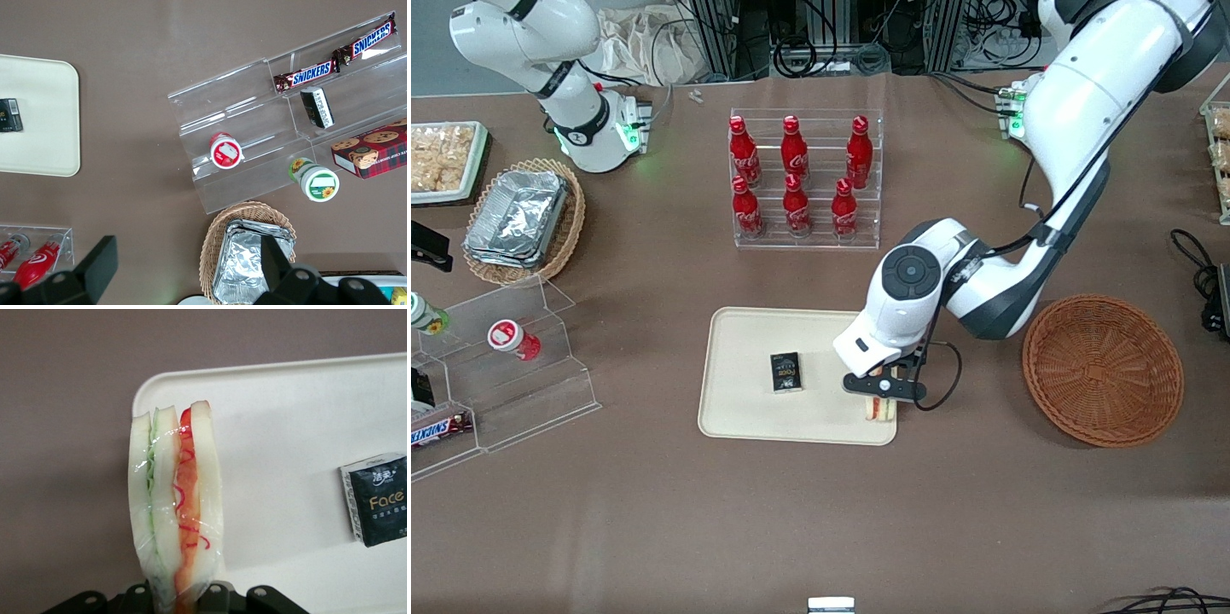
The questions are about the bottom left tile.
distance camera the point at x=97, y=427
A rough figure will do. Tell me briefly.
I'd say 0.26 m.
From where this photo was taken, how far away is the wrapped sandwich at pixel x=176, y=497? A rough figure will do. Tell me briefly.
The wrapped sandwich at pixel x=176, y=497 sits about 0.12 m away.
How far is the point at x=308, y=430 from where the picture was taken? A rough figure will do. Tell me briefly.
0.26 m or so.
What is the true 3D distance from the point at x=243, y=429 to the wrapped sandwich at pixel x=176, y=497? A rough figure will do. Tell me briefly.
Approximately 0.15 m.
